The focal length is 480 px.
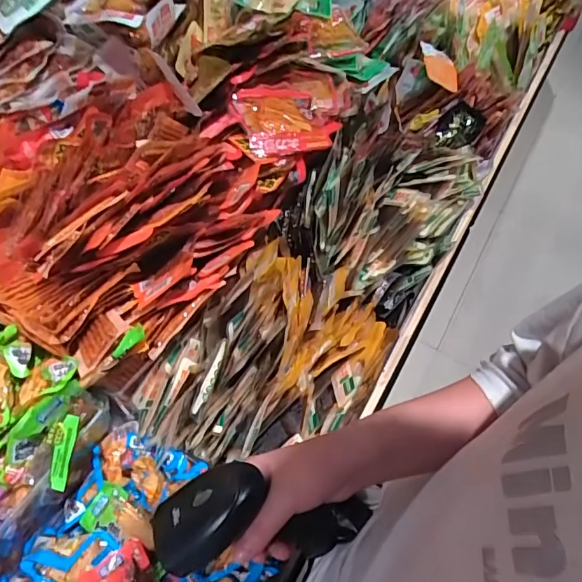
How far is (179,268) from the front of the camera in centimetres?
50.1

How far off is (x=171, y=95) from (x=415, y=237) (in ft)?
1.259

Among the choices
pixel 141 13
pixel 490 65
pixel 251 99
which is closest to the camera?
pixel 141 13

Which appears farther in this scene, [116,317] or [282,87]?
[282,87]

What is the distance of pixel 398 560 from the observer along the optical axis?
332mm

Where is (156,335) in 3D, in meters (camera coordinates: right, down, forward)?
(-0.149, 0.050, 0.530)

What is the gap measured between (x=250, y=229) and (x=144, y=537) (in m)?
0.366

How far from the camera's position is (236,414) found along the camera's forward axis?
607 millimetres

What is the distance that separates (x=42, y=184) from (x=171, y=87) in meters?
0.182

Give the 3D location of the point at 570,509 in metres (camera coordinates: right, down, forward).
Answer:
(0.137, 0.107, 0.228)

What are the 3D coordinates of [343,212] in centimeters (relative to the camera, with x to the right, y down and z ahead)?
(8.5, -12.5, 76.1)

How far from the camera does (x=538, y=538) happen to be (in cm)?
23.8

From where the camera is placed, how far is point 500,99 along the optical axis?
3.180 ft

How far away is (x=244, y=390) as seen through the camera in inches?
24.25

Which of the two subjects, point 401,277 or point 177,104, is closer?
point 177,104

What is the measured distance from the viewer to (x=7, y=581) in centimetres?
49.1

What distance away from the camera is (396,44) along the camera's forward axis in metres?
0.856

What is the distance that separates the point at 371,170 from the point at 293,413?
41.0cm

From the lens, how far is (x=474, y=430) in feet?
1.351

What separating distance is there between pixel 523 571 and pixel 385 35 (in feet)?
2.817

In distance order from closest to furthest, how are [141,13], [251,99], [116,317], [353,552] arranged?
1. [353,552]
2. [116,317]
3. [141,13]
4. [251,99]

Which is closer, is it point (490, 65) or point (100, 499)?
point (100, 499)

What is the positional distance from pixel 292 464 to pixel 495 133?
0.834 m
